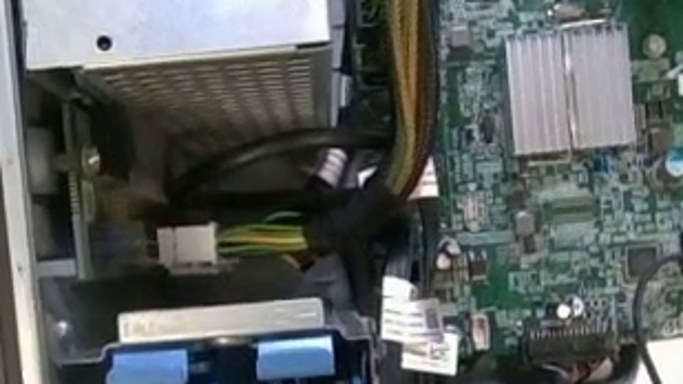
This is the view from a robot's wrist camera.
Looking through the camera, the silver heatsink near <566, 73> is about 0.31 m away.
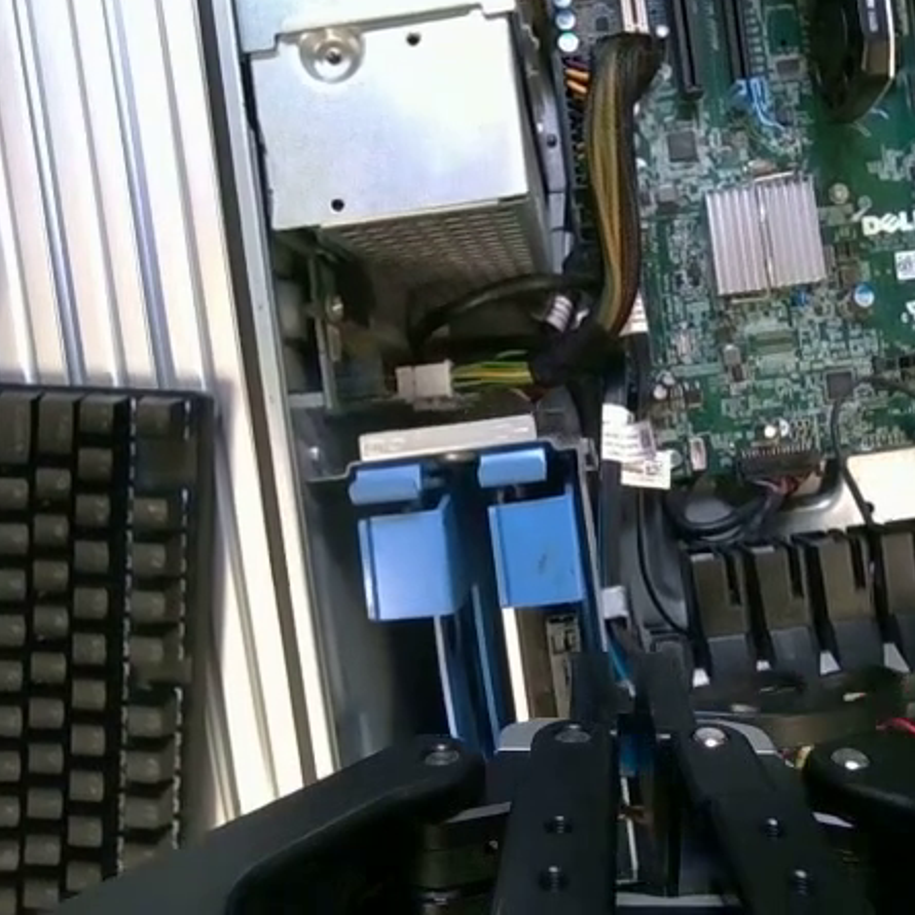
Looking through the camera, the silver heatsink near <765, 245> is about 0.33 m away.
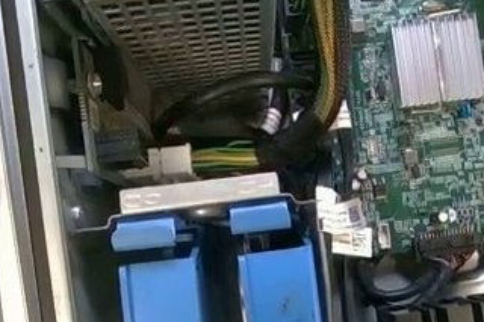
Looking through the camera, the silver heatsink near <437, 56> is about 0.30 m away.
